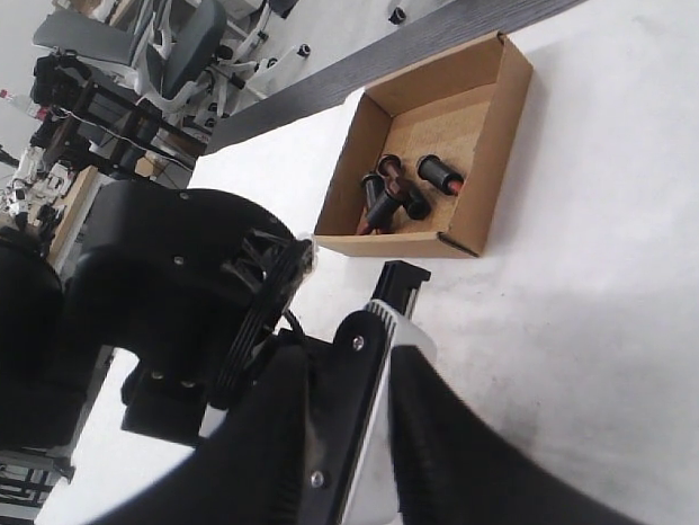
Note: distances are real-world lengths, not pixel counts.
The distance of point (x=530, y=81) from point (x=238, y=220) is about 0.262m.
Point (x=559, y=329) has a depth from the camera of 0.301m.
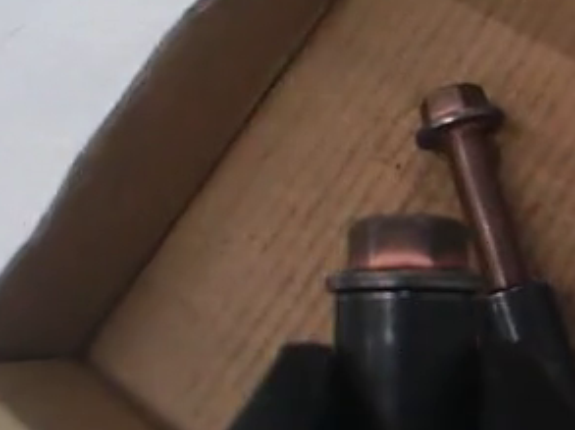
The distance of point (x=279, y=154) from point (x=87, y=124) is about 0.047m.
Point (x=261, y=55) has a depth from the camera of 0.217m.
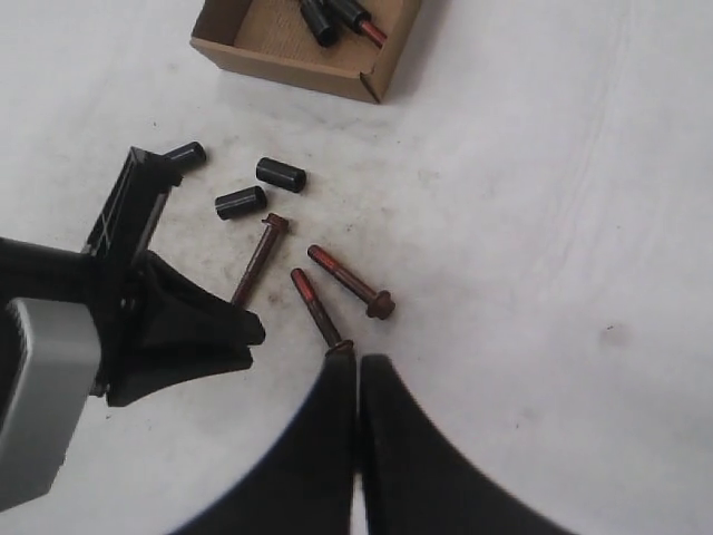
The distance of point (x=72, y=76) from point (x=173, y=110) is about 0.128m.
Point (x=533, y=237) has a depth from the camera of 0.335m.
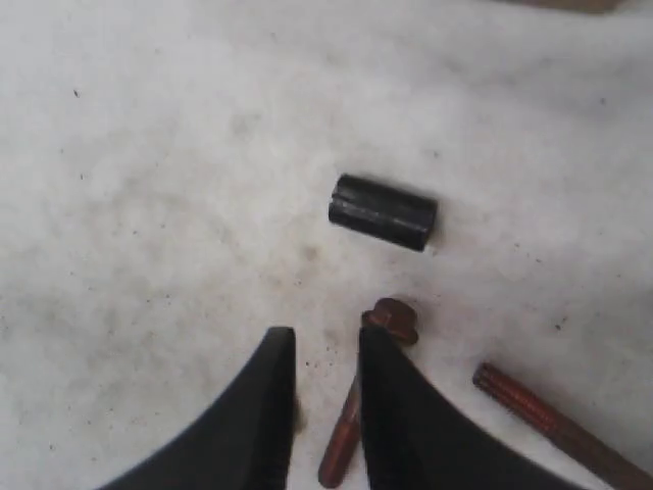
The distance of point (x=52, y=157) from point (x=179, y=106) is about 0.065m.
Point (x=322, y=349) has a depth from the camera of 0.188m.
